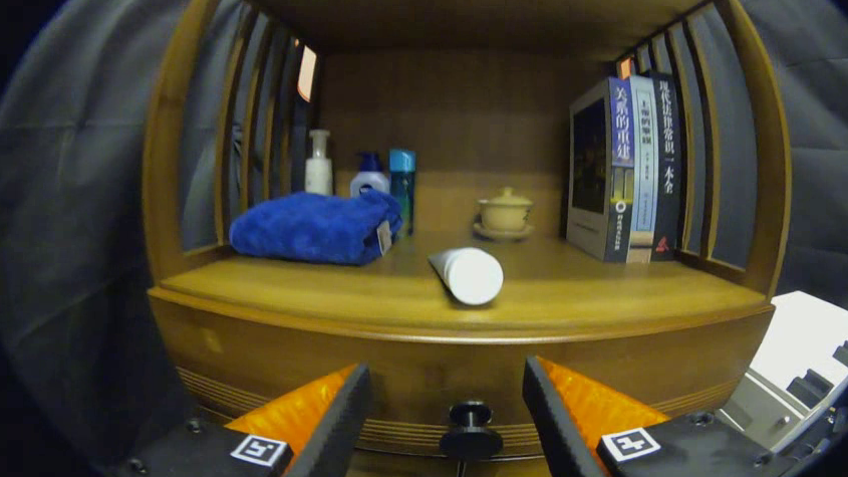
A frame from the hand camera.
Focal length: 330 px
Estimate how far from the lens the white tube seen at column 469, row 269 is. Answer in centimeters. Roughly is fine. about 22cm
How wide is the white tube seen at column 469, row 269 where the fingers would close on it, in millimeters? about 38mm
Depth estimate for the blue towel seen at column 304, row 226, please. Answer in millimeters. about 309mm
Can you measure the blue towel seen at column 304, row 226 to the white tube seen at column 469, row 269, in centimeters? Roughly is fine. about 19cm
